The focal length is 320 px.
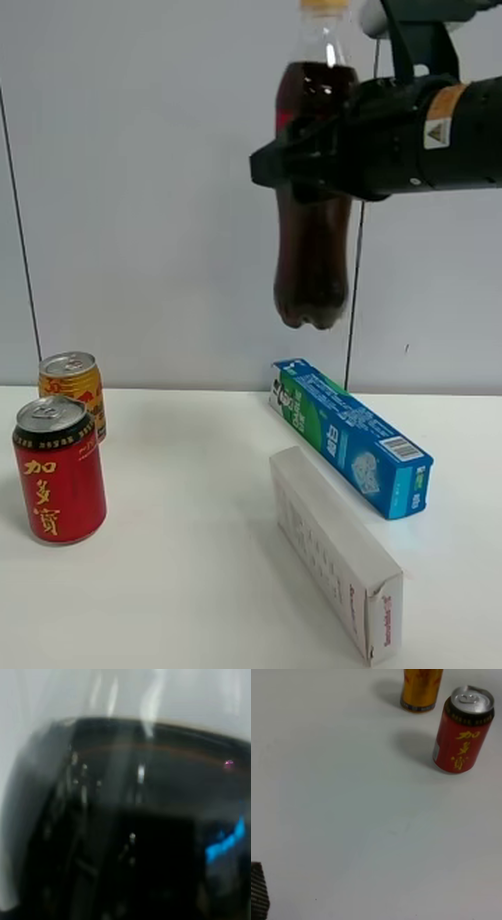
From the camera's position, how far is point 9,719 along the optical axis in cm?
51.7

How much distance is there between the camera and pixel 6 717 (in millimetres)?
522

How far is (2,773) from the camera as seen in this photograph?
59.4 cm

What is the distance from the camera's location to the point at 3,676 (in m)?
0.485

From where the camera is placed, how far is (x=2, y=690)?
0.500 meters

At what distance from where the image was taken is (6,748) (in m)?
0.558

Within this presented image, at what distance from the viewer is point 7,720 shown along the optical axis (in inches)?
20.61
